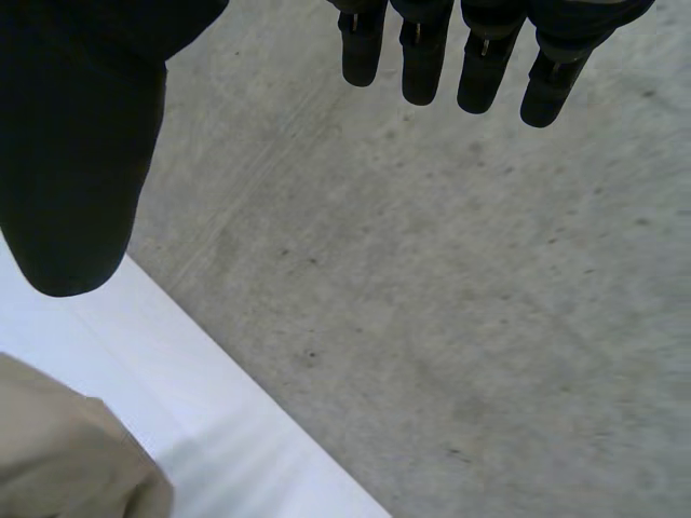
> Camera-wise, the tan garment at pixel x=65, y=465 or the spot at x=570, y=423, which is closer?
tan garment at pixel x=65, y=465
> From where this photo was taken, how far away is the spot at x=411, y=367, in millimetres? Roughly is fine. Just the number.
512
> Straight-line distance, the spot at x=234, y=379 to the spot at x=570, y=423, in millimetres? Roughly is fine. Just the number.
390
